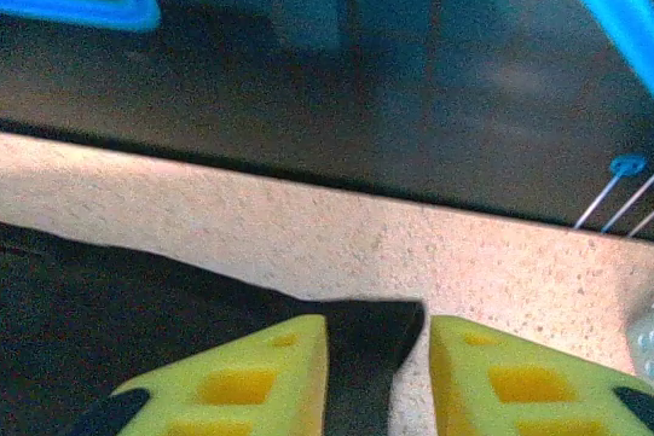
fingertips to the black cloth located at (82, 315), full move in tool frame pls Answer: left by 7.5 in, down by 6.0 in and forward by 6.3 in
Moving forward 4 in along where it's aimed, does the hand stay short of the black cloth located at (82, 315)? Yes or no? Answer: yes
